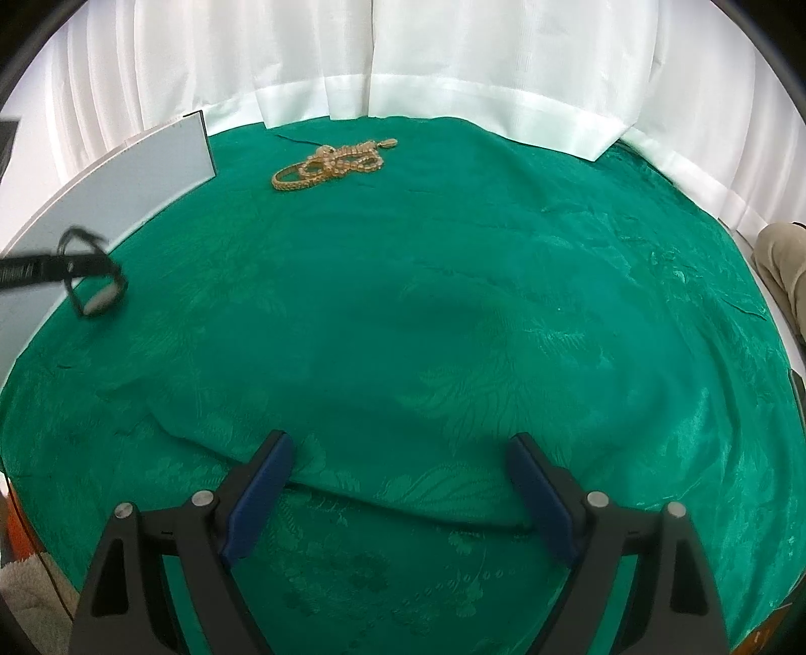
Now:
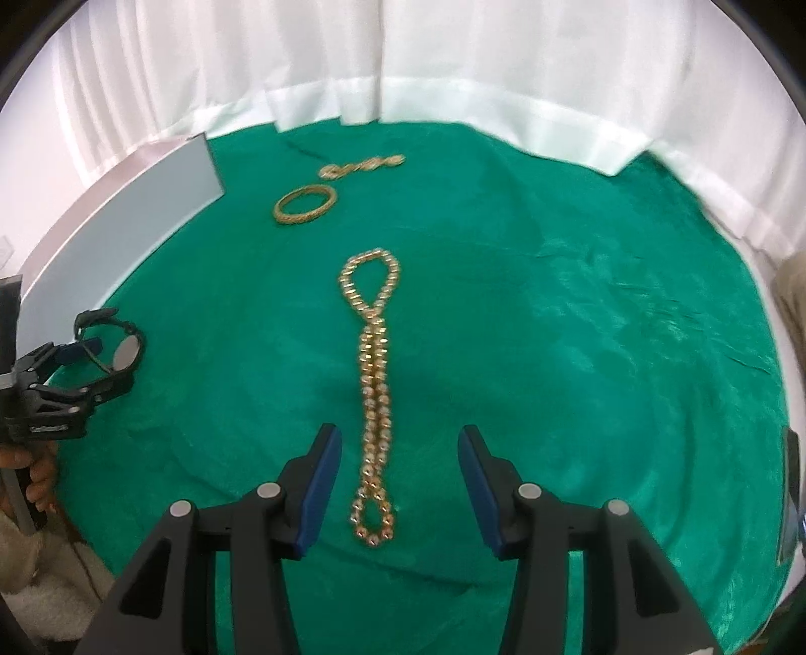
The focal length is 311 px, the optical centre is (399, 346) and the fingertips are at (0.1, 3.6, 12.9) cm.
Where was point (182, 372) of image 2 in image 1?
[170, 322]
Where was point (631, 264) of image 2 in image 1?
[628, 222]
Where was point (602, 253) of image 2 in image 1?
[600, 212]
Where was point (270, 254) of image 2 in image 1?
[270, 213]
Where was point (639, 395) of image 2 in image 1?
[664, 322]
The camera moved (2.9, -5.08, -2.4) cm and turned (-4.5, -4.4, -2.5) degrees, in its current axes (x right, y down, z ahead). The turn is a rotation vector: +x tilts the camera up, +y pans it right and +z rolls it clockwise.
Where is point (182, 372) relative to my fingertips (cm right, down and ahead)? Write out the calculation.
In image 1: (170, 322)
Lens distortion: too large to triangulate
Depth ≈ 18.2 cm
Right of the camera ≈ -15.6 cm
Down from the camera ≈ 1.9 cm
Offset = (right, down, depth) - fingertips = (-15.6, 1.9, 18.2) - (0.1, 3.6, 12.9) = (-15.7, -1.7, 5.3) cm
Is that point where the fingertips would close? no
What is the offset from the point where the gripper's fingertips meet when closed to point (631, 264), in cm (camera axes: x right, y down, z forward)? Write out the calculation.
In image 1: (628, 222)
Lens distortion: too large to triangulate
Depth ≈ 22.2 cm
Right of the camera ≈ 21.7 cm
Down from the camera ≈ -7.6 cm
Offset = (right, down, depth) - fingertips = (21.7, -7.6, 22.2) - (0.1, 3.6, 12.9) = (21.6, -11.2, 9.3) cm
Is that point where the fingertips would close? no
